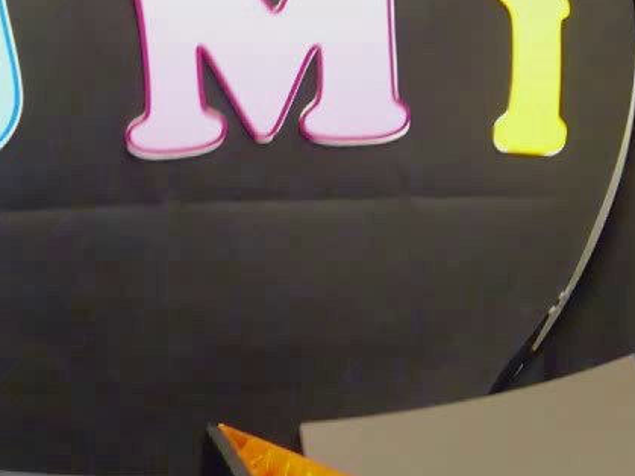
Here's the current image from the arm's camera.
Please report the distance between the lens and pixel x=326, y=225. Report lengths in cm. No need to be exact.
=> About 67 centimetres
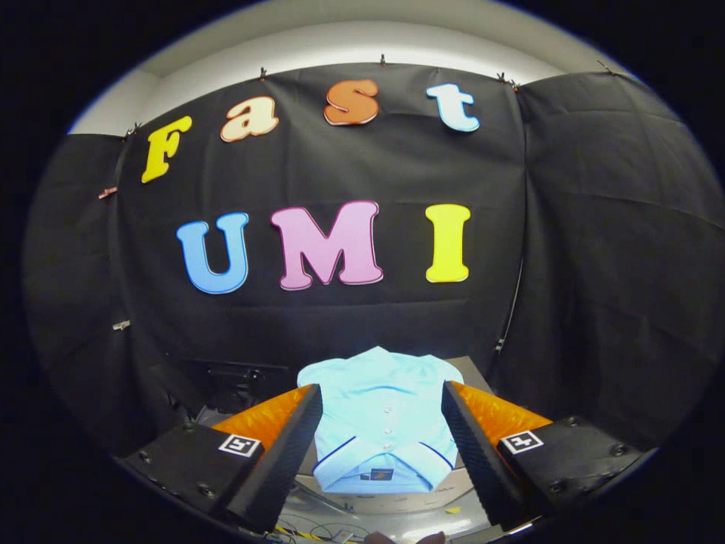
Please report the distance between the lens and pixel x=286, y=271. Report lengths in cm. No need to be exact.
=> About 84 centimetres
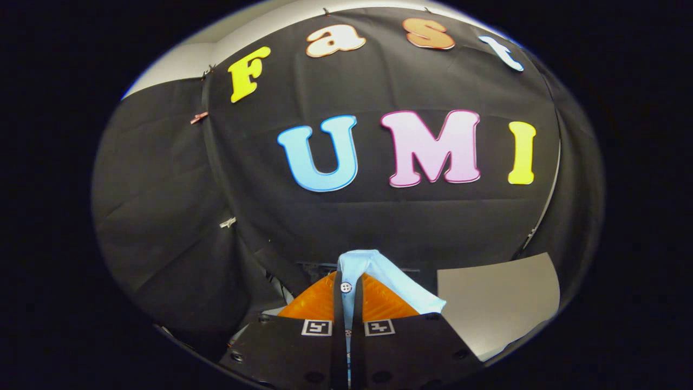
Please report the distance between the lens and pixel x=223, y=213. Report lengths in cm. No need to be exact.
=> About 83 centimetres
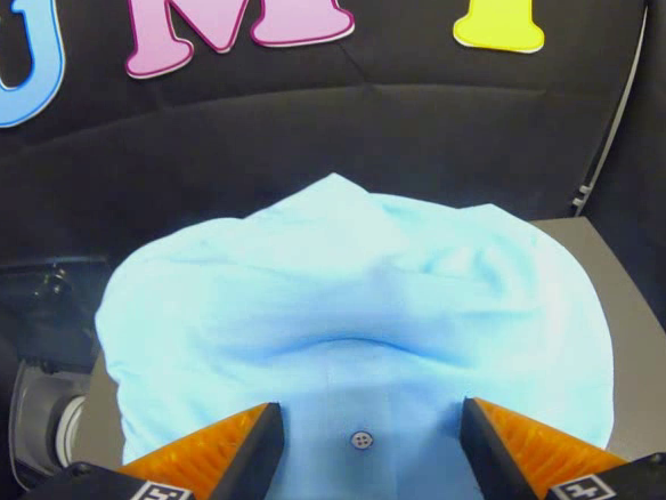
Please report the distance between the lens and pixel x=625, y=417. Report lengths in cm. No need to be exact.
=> About 14 centimetres
